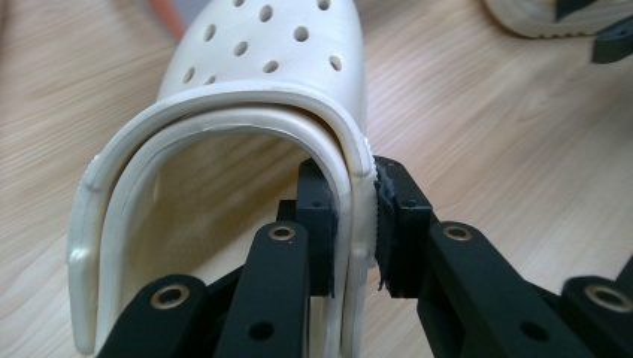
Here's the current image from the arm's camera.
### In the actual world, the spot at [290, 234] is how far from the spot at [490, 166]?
approx. 22.6 cm

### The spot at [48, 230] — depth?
approx. 18.6 cm

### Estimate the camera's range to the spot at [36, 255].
approx. 18.0 cm

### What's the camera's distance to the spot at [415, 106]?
approx. 25.8 cm

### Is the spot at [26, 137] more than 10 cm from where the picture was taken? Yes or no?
yes

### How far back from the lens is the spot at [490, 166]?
approx. 25.0 cm

